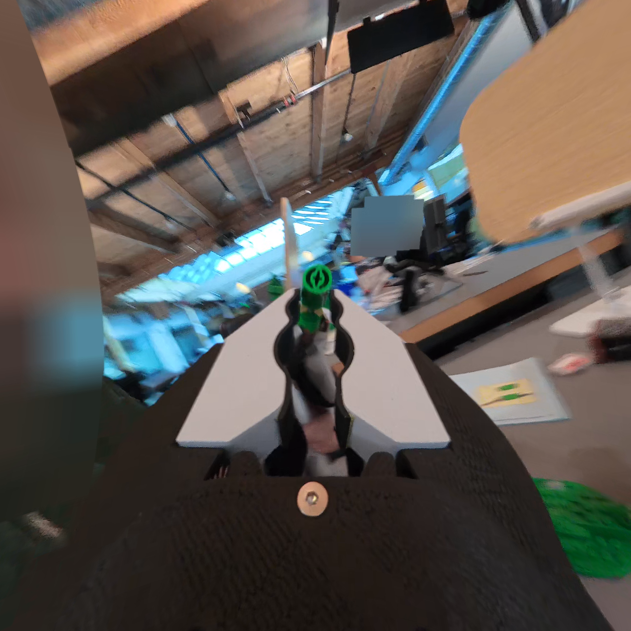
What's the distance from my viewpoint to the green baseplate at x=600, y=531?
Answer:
That's 6 inches.
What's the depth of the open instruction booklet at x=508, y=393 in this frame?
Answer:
The depth is 13 inches.
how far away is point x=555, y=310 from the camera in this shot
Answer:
Depth: 18 inches.
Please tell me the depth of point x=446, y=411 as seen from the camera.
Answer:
3 inches, roughly.
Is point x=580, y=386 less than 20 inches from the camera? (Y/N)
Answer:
Y
